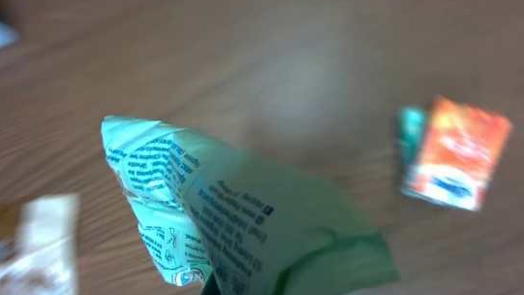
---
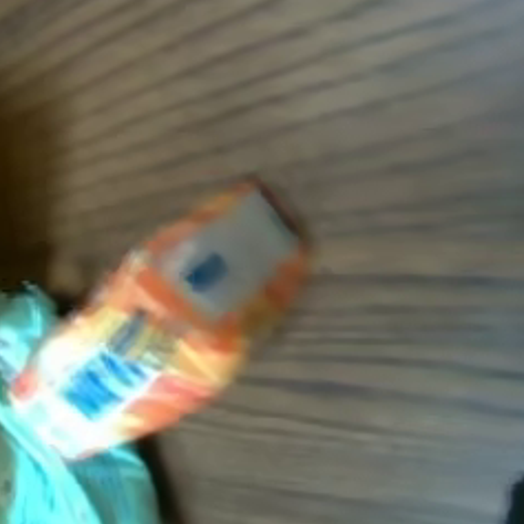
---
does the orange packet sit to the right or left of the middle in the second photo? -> Left.
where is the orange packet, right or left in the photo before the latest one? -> Right.
